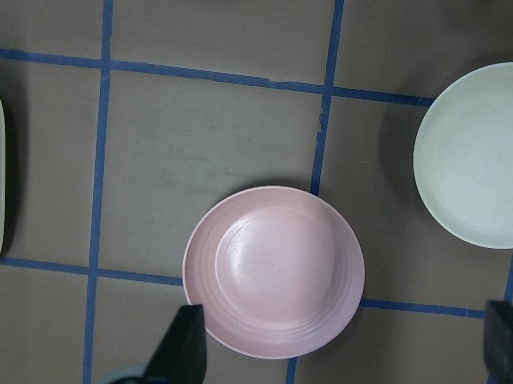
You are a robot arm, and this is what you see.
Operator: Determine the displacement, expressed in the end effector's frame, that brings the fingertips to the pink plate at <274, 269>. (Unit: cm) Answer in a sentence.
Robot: It's 5.2 centimeters to the left, 12.5 centimeters down and 36.1 centimeters forward.
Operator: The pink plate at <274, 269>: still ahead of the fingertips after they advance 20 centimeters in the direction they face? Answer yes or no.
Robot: Yes
